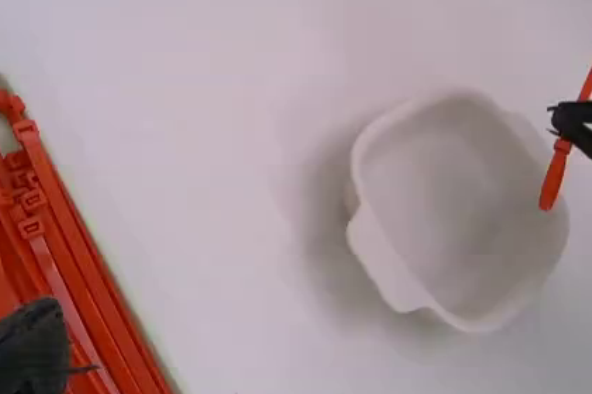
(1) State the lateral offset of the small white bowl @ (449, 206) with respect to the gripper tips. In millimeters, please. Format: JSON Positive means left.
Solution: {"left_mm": -85}
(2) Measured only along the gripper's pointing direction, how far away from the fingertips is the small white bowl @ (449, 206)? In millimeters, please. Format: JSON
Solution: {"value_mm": 270}
